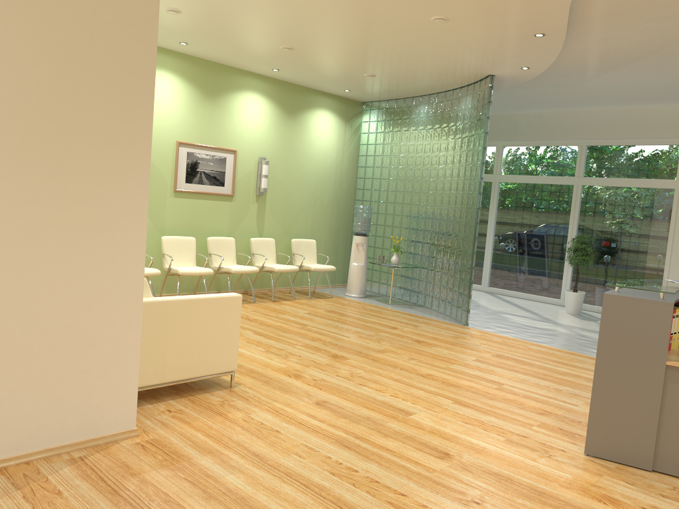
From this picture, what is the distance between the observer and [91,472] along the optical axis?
3.08m

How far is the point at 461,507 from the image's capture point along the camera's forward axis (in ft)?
9.96

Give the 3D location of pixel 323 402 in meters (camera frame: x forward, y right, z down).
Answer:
(4.45, -0.12, 1.12)

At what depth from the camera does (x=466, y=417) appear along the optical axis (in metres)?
4.38

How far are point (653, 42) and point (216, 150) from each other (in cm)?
564

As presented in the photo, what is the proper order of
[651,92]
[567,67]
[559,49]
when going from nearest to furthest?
[559,49], [567,67], [651,92]

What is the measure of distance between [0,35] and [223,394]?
277 centimetres

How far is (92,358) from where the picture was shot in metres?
3.32

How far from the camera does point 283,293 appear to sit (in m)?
9.41

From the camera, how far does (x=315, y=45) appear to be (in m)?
6.98

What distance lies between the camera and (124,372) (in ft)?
11.4

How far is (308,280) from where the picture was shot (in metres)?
10.1

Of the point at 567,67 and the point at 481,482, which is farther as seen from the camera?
the point at 567,67

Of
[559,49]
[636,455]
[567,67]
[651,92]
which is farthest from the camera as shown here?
[651,92]

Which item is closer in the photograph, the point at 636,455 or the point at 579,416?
the point at 636,455

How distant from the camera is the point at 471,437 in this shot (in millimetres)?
4009

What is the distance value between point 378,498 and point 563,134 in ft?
29.9

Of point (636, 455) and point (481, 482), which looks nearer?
point (481, 482)

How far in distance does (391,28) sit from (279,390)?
384 centimetres

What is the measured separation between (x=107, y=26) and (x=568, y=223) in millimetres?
9251

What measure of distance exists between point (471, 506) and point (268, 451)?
3.94 ft

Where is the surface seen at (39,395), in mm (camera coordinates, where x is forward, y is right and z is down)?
(3140, -1602, 753)

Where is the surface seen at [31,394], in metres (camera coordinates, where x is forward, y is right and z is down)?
(3.11, -1.63, 0.74)
